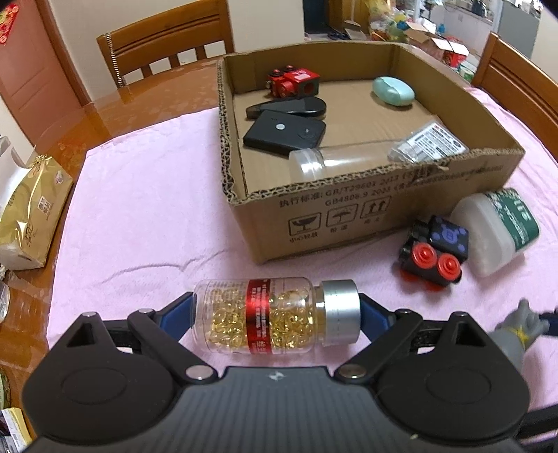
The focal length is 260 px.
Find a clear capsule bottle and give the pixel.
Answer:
[275, 315]

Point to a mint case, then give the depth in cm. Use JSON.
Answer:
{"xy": [393, 91], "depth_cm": 25.3}

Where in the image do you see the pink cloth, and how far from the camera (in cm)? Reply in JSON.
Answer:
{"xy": [139, 194], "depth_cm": 24.0}

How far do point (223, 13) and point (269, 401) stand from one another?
809 millimetres

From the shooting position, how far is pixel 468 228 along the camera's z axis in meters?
0.165

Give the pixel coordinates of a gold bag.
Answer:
[31,212]

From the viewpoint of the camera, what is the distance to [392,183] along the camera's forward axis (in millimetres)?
139

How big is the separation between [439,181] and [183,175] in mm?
226

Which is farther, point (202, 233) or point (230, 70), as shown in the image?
point (230, 70)

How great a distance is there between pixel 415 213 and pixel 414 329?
121 mm

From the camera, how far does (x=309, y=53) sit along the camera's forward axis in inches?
10.78

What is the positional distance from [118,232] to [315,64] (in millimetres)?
309

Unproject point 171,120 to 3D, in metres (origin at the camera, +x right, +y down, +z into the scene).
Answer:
(-0.141, -0.152, 0.307)

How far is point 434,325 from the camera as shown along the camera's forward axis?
0.081 m

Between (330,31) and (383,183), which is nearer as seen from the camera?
(383,183)

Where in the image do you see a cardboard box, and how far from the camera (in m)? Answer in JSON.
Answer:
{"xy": [348, 206], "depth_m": 0.148}

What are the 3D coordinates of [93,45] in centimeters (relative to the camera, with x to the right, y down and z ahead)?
(-133.4, -137.5, 115.8)

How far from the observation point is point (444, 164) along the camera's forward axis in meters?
0.133

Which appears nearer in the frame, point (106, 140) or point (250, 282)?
point (250, 282)

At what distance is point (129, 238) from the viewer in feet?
0.700

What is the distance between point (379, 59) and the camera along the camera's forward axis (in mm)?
288

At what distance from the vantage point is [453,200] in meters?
0.170

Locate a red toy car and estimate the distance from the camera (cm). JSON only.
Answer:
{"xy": [293, 83], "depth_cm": 26.4}
